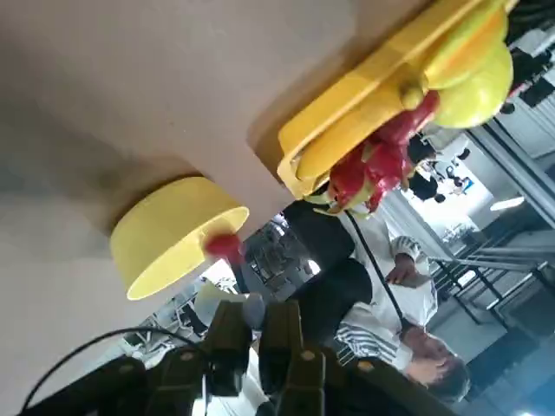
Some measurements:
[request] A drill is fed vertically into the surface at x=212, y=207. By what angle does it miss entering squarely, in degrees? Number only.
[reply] 73
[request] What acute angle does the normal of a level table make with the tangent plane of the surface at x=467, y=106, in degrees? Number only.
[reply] 42
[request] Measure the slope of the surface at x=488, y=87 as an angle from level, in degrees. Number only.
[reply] 45
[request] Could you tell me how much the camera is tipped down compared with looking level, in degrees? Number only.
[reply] 10
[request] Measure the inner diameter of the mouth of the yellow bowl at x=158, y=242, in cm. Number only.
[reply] 11
